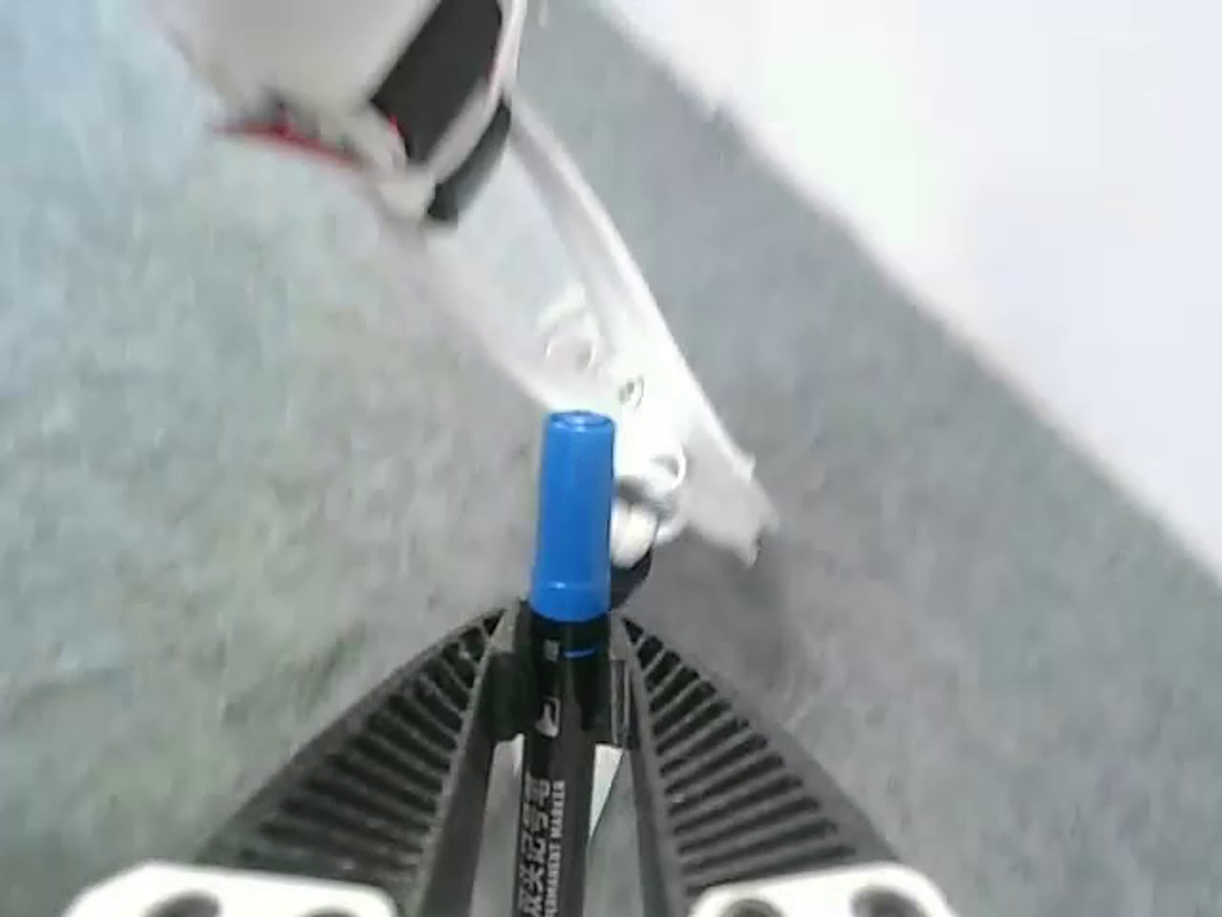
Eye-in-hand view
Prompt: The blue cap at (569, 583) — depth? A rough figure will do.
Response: About 5 in

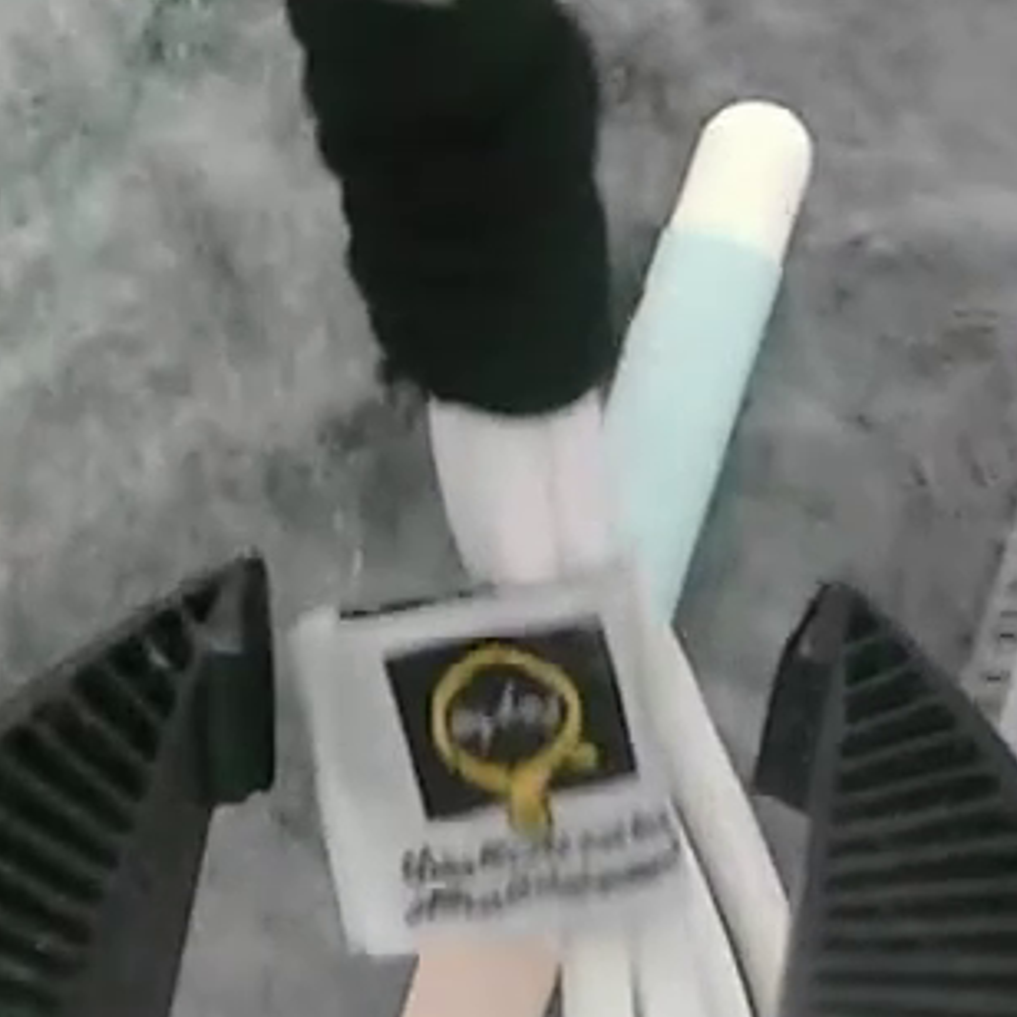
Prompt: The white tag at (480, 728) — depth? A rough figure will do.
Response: About 5 in

